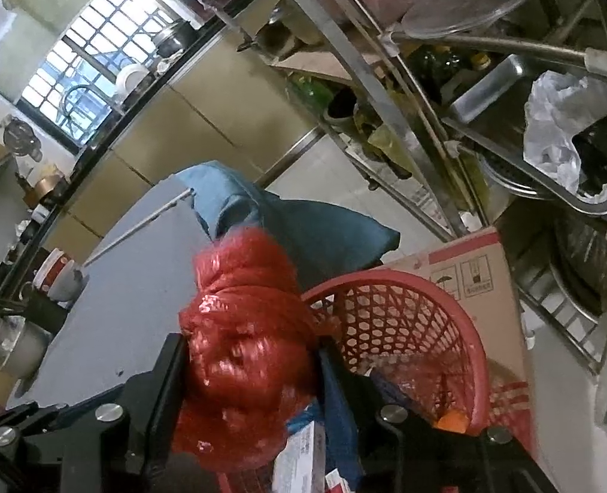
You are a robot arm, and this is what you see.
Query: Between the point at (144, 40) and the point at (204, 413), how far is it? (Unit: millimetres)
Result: 2490
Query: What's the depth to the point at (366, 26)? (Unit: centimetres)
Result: 39.5
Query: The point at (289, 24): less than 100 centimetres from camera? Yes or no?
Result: yes
